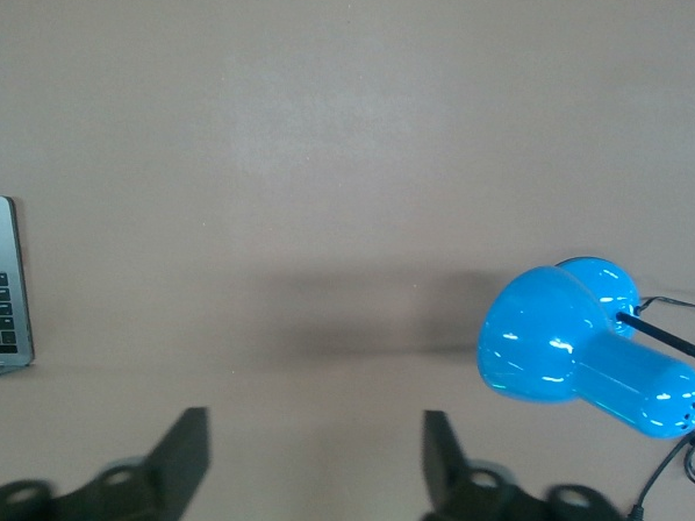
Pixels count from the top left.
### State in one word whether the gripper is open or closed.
Open

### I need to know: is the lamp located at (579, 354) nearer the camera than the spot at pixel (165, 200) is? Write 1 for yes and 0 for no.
1

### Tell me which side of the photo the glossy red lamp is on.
The lamp is on the right side, but it is blue, not red.

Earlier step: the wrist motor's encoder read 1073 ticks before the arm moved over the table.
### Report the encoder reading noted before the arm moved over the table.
1073 ticks

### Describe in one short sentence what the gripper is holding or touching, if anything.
The gripper isn't holding anything.

